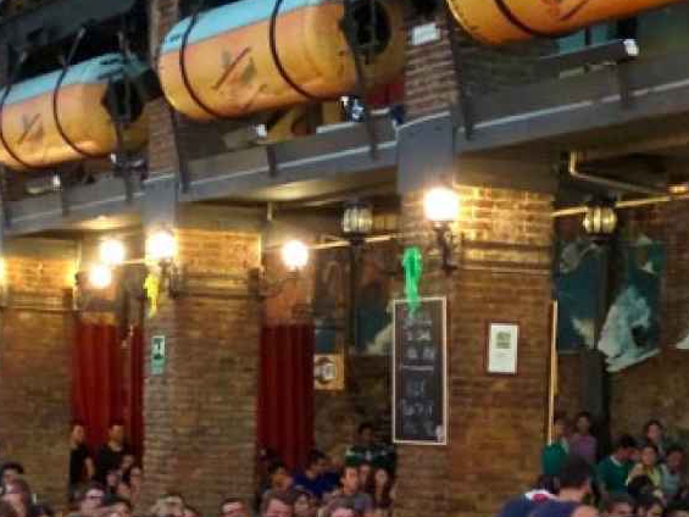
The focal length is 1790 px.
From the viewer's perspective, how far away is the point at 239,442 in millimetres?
14866

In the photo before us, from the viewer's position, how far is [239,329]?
583 inches

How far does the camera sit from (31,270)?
17.8 meters

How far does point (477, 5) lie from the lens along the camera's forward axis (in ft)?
32.5

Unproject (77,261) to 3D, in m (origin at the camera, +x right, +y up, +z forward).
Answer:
(-2.68, -0.03, 17.90)

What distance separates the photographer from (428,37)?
37.5ft

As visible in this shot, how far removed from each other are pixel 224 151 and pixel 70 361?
4.27m

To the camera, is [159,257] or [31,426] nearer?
[159,257]

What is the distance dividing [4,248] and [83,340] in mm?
2569

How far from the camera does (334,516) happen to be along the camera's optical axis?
8710 millimetres

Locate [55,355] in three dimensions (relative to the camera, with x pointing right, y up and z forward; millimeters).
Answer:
(-2924, -978, 17974)

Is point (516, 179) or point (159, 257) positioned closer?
point (516, 179)

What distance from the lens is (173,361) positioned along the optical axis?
14657 millimetres

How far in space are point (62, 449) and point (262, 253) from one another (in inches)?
165

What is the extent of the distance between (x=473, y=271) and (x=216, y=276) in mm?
3889

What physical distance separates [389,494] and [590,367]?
4.40 metres

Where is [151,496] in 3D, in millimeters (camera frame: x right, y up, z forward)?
(-1612, -1994, 14862)

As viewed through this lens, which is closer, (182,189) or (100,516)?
(100,516)

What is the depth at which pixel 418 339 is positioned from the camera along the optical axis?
11562 millimetres

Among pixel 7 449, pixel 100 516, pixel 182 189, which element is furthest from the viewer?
pixel 7 449

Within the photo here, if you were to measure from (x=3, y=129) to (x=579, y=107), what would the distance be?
7458 millimetres

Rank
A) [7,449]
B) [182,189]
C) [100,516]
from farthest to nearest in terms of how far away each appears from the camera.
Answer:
[7,449] > [182,189] > [100,516]

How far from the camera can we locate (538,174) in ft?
37.7
